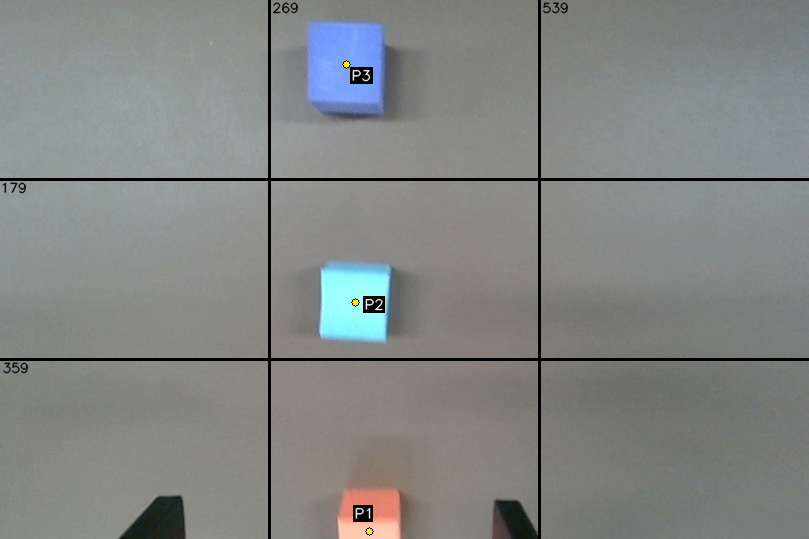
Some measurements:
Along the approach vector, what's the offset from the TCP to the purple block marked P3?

289 millimetres

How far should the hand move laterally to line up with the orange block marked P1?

4 millimetres right

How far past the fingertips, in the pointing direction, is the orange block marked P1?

342 millimetres

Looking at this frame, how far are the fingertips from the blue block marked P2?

318 millimetres

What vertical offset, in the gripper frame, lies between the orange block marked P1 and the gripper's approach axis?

193 millimetres down

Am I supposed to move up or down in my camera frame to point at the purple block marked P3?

Up

